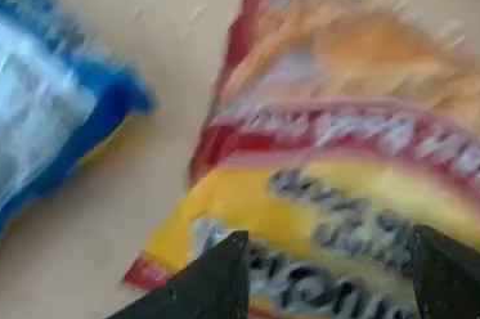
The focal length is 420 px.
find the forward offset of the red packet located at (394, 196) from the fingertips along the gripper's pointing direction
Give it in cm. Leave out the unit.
0.7

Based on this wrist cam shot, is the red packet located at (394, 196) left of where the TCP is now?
no

